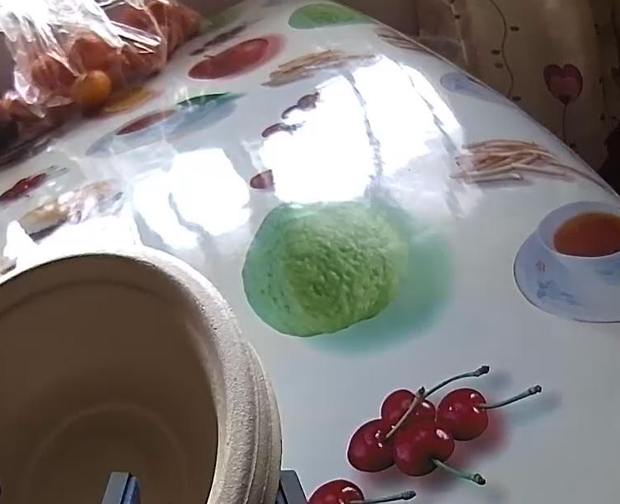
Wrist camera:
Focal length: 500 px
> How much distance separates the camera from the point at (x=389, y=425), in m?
I'd say 0.158 m.
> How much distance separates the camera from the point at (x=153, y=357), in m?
I'd say 0.146 m.
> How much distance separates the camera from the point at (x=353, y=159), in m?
I'd say 0.276 m.
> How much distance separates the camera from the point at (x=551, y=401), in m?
I'd say 0.149 m.
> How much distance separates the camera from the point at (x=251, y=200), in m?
I'd say 0.270 m.
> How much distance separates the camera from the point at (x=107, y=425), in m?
I'd say 0.150 m.
